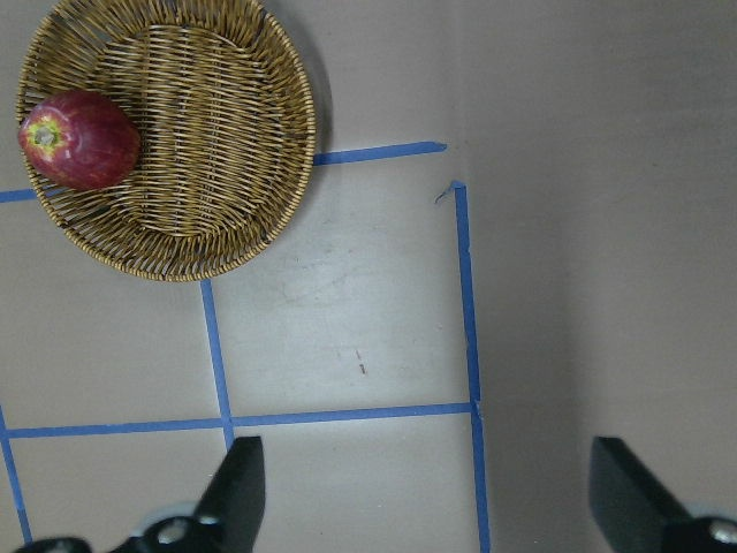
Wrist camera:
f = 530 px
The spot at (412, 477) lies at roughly 0.506 m from the camera.
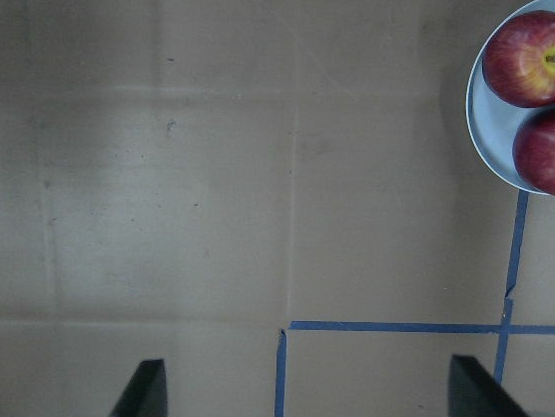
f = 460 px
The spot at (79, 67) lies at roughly 0.433 m from the camera.
